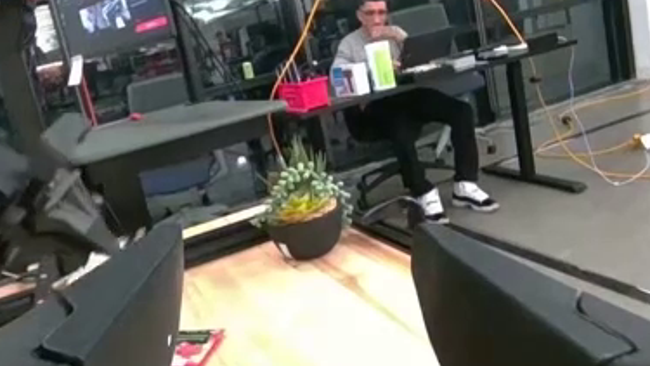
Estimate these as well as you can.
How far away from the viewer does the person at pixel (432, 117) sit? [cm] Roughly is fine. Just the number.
321

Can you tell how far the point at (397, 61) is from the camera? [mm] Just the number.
2772

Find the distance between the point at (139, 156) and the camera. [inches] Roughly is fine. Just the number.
41

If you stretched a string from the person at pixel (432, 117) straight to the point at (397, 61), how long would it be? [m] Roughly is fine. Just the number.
0.55

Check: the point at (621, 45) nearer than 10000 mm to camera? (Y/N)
Y

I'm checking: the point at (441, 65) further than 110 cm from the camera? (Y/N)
Y

